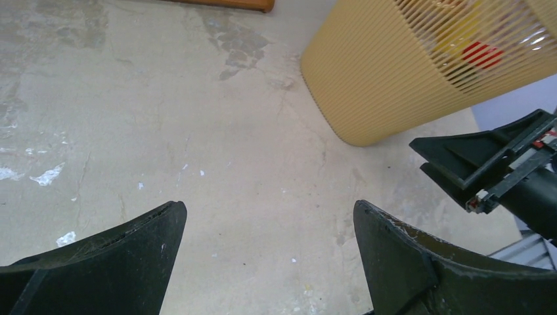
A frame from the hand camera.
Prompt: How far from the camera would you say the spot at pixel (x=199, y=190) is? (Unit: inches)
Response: 13.7 in

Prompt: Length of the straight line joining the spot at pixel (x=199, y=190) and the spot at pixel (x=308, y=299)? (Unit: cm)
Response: 19.9 cm

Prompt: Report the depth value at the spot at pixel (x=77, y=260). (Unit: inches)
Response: 2.8 in

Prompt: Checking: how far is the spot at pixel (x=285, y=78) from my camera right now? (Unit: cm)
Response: 45.2 cm

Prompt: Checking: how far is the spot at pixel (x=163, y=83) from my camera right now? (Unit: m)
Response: 0.369 m

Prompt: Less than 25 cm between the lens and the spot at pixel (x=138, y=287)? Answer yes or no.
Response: Yes

